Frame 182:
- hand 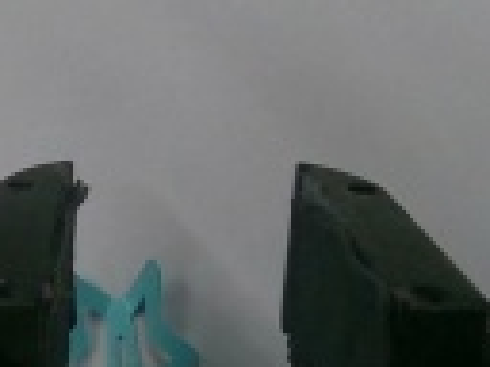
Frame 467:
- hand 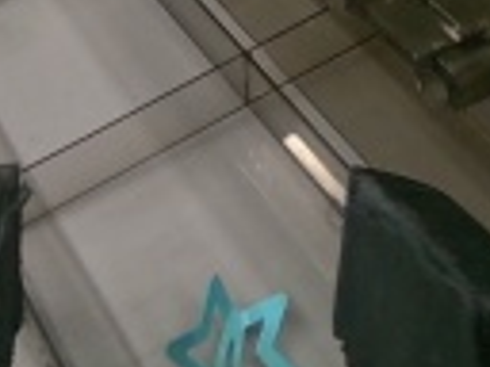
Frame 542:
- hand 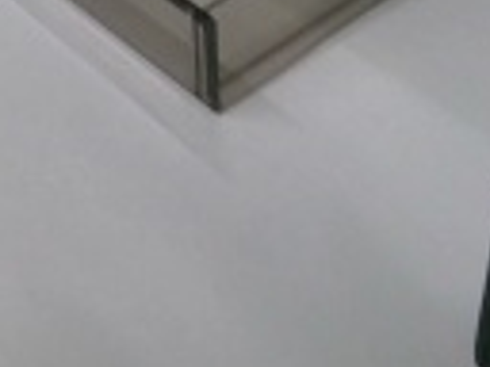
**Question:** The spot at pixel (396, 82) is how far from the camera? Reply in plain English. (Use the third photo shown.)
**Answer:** The range from the camera to the spot at pixel (396, 82) is 22.2 centimeters.

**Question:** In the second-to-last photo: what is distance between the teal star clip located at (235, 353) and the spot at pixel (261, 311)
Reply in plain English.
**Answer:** The real-world distance between the teal star clip located at (235, 353) and the spot at pixel (261, 311) is approximately 1.0 centimeters.

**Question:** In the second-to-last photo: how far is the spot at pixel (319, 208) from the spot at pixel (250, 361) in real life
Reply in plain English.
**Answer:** The direct distance between the spot at pixel (250, 361) and the spot at pixel (319, 208) works out to 3.8 centimeters.

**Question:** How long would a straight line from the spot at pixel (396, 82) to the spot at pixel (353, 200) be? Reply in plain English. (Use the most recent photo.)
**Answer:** Measured in 3D, the distance from the spot at pixel (396, 82) to the spot at pixel (353, 200) is 4.2 centimeters.

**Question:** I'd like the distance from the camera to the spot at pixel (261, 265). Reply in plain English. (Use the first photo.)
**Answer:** The estimated depth of the spot at pixel (261, 265) from the camera is 13.6 centimeters.

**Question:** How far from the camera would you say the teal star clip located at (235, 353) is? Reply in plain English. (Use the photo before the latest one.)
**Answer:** From the look of it, the teal star clip located at (235, 353) is 16.4 centimeters from the camera.

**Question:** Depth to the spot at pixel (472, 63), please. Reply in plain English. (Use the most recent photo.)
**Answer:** The spot at pixel (472, 63) is at a depth of 22.8 centimeters.

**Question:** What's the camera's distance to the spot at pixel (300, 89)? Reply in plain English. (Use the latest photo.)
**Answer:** The estimated depth of the spot at pixel (300, 89) from the camera is 22.0 centimeters.

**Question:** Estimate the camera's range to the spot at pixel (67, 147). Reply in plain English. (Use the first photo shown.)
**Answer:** From where the picture was taken, the spot at pixel (67, 147) is about 14.6 centimeters away.

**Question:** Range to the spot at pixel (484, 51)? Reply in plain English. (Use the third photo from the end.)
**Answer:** The scene depth at the spot at pixel (484, 51) is 15.6 centimeters.

